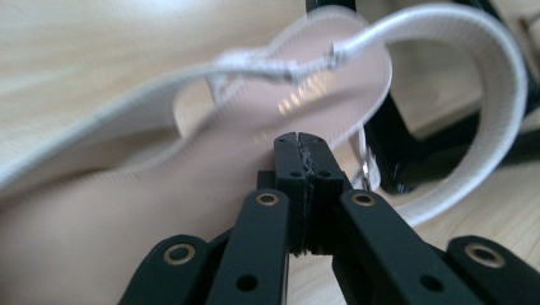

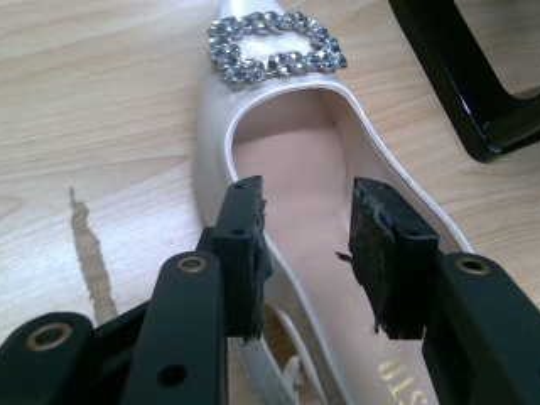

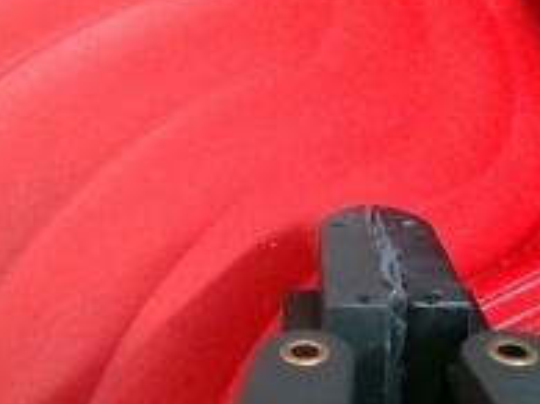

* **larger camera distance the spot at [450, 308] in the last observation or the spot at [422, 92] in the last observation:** The spot at [422, 92] in the last observation.
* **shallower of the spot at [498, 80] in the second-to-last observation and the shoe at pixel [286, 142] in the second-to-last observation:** The shoe at pixel [286, 142] in the second-to-last observation.
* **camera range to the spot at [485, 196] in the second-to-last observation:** 21.6 cm.
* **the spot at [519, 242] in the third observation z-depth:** 13.3 cm.
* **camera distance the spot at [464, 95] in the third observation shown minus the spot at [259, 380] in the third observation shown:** 8.1 cm.
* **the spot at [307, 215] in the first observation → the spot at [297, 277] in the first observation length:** 8.3 cm.
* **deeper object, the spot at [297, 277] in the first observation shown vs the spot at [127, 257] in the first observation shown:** The spot at [297, 277] in the first observation shown.
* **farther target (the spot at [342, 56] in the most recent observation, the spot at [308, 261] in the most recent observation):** The spot at [342, 56] in the most recent observation.
